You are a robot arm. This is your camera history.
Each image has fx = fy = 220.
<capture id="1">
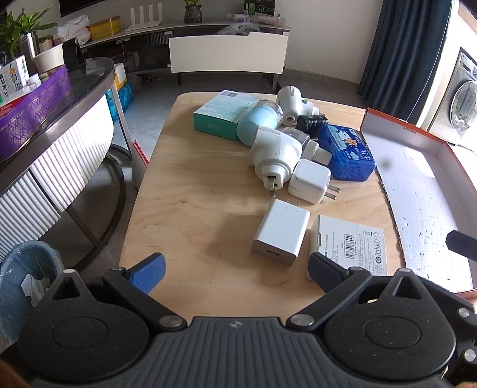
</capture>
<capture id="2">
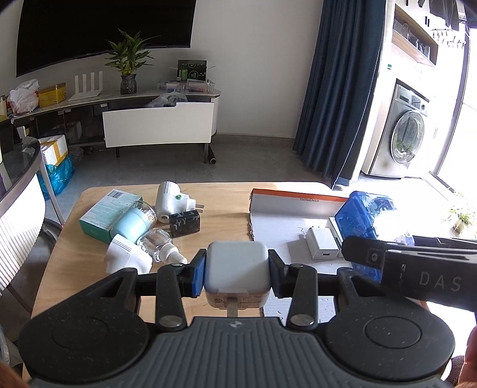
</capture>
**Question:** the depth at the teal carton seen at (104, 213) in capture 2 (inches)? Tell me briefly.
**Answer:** It's roughly 11.9 inches from the lens.

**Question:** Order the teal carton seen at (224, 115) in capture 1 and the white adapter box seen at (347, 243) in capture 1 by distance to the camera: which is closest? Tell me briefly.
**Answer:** The white adapter box is the nearer one.

